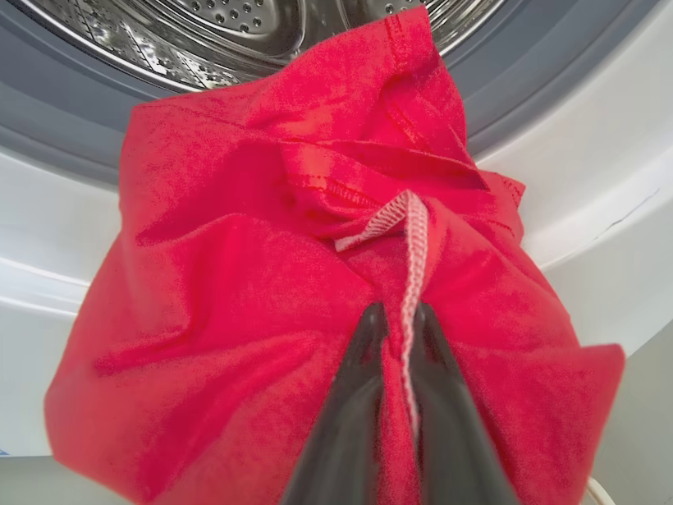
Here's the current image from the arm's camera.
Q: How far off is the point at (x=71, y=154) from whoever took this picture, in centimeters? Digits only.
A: 18.1
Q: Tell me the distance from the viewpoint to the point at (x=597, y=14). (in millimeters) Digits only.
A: 132
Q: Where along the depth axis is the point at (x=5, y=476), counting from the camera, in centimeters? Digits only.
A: 40.1
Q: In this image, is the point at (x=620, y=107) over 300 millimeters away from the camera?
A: no
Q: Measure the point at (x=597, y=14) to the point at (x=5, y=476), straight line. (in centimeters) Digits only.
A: 56.4
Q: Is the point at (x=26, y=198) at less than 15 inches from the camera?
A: yes
